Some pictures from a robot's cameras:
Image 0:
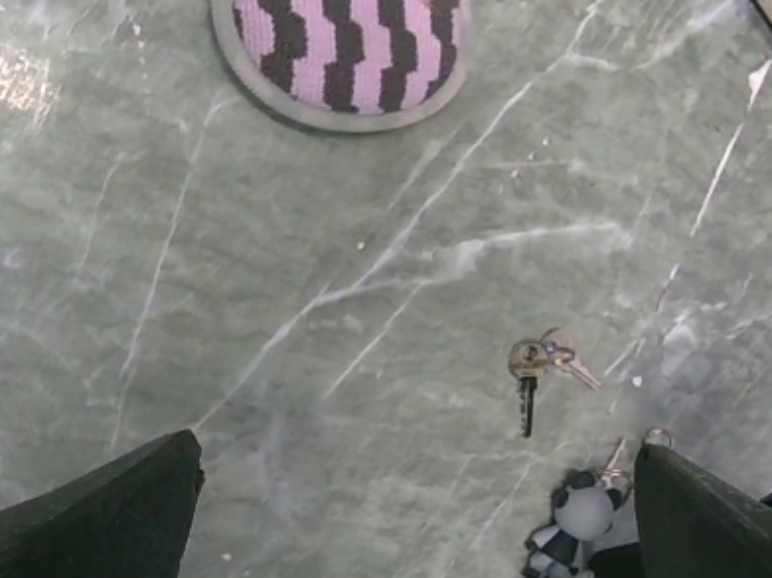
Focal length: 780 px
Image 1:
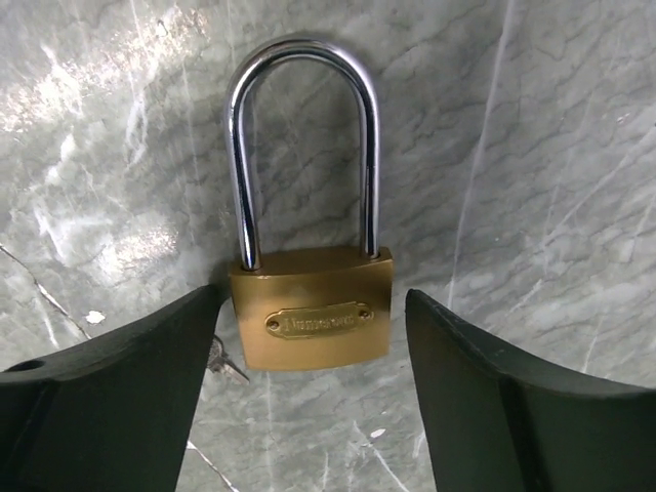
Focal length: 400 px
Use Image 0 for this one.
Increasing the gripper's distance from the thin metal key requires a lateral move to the left.
